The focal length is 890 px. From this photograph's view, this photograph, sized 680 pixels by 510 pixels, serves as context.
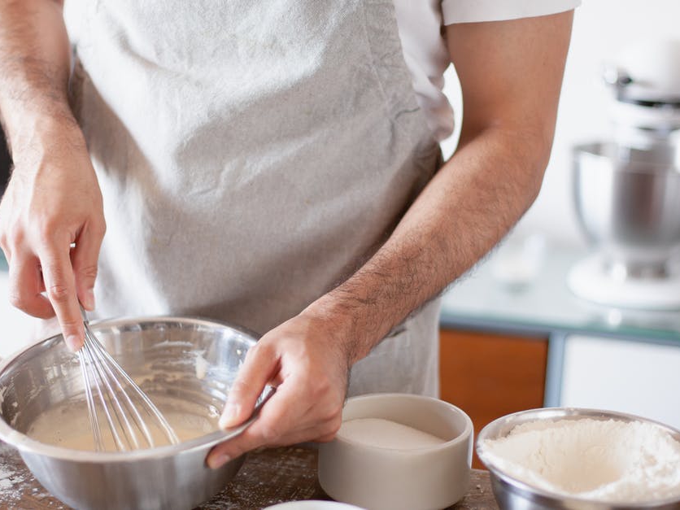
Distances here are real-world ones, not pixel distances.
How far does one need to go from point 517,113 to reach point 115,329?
1.45ft

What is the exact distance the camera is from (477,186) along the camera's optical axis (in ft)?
2.79

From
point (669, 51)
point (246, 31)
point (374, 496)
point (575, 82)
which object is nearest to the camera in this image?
point (374, 496)

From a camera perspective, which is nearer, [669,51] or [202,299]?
[202,299]

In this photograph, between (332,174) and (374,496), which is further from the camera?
(332,174)

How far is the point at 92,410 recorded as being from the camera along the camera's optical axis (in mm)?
730

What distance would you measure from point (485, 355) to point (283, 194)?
816 millimetres

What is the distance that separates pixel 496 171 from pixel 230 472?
0.39 meters

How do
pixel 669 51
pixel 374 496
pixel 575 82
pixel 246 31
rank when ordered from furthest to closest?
pixel 575 82
pixel 669 51
pixel 246 31
pixel 374 496

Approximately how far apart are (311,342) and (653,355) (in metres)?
0.98

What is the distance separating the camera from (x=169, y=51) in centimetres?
87

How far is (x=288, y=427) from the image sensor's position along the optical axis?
24.5 inches

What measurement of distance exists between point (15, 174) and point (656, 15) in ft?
4.55

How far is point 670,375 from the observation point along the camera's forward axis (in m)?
1.48

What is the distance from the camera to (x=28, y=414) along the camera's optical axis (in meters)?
0.75

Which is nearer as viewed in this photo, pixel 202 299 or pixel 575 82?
pixel 202 299

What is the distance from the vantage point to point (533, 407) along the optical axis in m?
1.60

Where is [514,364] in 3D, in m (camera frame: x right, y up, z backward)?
(0.30, -0.19, -1.57)

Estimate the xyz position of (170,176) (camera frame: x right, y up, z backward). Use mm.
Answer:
(-167, 77, -876)

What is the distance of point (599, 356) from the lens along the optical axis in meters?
1.50

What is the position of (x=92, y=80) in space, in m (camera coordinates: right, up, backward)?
(-0.26, 0.18, -0.93)

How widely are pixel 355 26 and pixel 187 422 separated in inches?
15.8

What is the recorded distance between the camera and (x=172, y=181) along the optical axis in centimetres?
88
